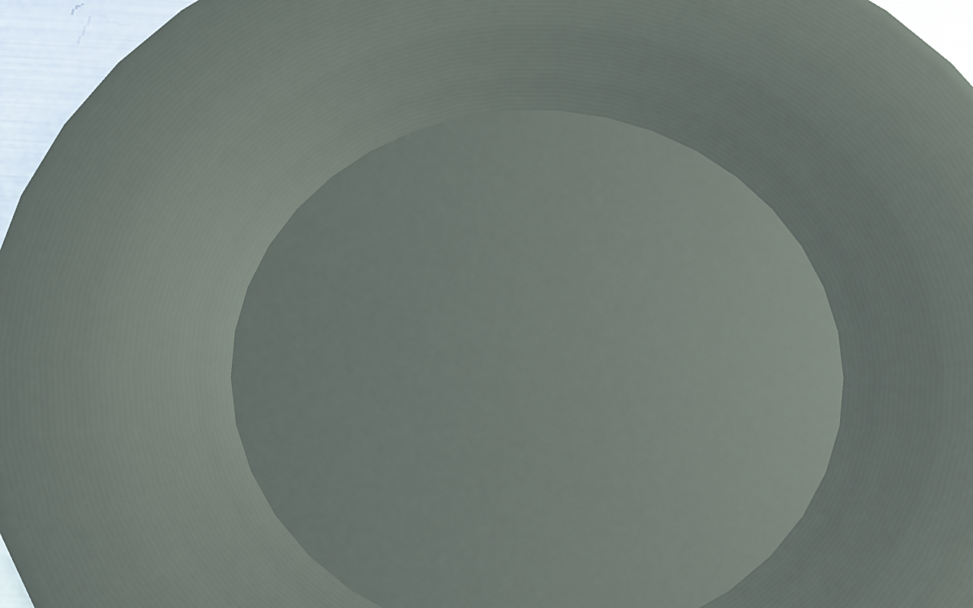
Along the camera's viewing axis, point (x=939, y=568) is 29.1cm out.
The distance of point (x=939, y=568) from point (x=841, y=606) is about 1.8cm.
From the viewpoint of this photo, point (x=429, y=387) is 31.9cm away.
